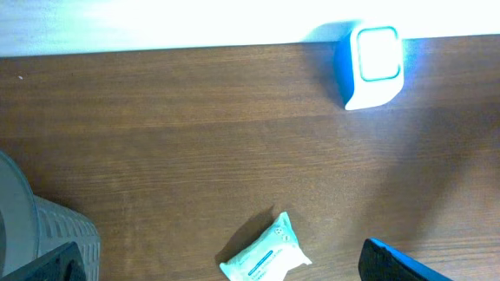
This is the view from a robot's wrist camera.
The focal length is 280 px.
Approach-axis distance from fingertips to the teal packet @ [266, 259], please. [centimeters] Just the number. 23.7
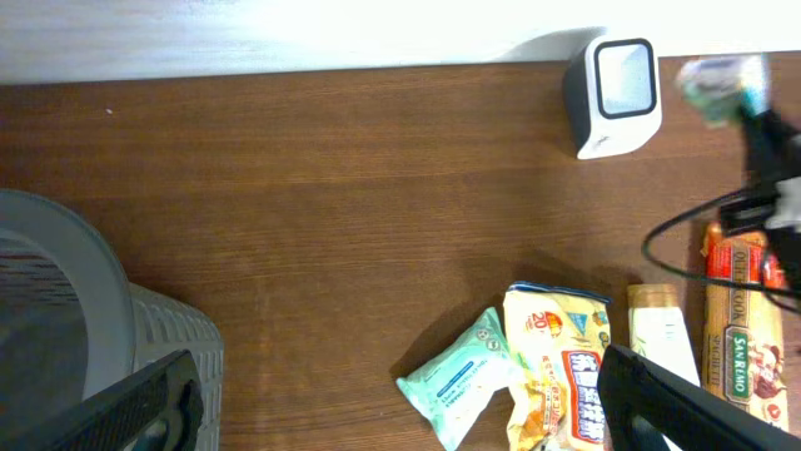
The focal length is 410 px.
Approach-axis distance from fingertips to the held pack @ [719, 87], please. [centimeters] Just the number. 28.1
